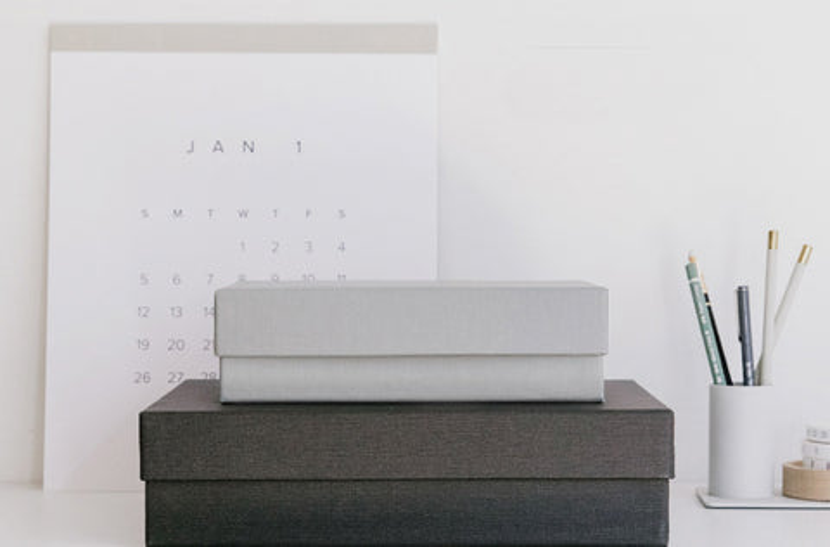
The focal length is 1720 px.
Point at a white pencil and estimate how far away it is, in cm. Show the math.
Pixel: (768, 310)
Endpoints: (765, 385), (773, 231)
Apparent size = √((773 - 765)² + (385 - 231)²) = 154 px
Physical size ≈ 11.6 cm
Depth = focal length × physical size / apparent size = 1720 × 11.6 / 154 = 129.6 cm
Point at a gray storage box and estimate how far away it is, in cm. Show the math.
Pixel: (410, 341)
Endpoints: (217, 341), (607, 341)
Apparent size = 607 - 217 = 390 px
Physical size ≈ 25.6 cm
Depth = focal length × physical size / apparent size = 1720 × 25.6 / 390 = 112.9 cm
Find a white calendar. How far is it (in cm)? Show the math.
Pixel: (215, 203)
Endpoints: (45, 438), (426, 26)
Apparent size = √((426 - 45)² + (438 - 26)²) = 561 px
Physical size ≈ 44.2 cm
Depth = focal length × physical size / apparent size = 1720 × 44.2 / 561 = 135.5 cm
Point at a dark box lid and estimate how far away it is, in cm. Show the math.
Pixel: (405, 438)
Endpoints: (140, 438), (670, 438)
Apparent size = 670 - 140 = 530 px
Physical size ≈ 34.0 cm
Depth = focal length × physical size / apparent size = 1720 × 34.0 / 530 = 110.3 cm
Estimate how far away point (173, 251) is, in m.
1.351
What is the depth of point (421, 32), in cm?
135.6
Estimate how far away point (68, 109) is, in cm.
135.8
